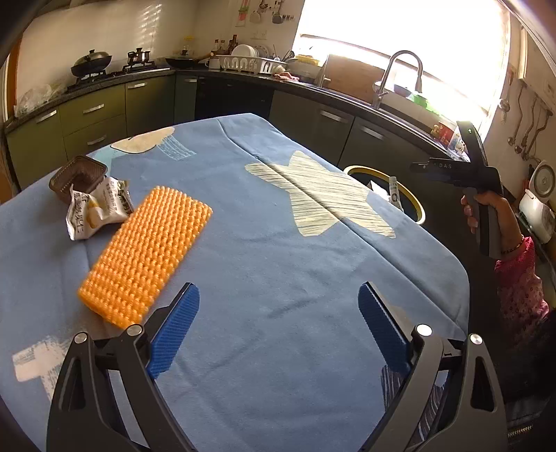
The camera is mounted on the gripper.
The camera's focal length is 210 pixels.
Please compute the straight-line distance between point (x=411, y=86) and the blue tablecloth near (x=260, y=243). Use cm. 139.2
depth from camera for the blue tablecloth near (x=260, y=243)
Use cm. 20.3
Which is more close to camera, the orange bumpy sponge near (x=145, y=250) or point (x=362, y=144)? orange bumpy sponge near (x=145, y=250)
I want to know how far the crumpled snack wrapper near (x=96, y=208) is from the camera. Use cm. 15.4
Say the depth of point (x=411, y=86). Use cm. 88.7
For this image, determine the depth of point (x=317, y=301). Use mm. 169
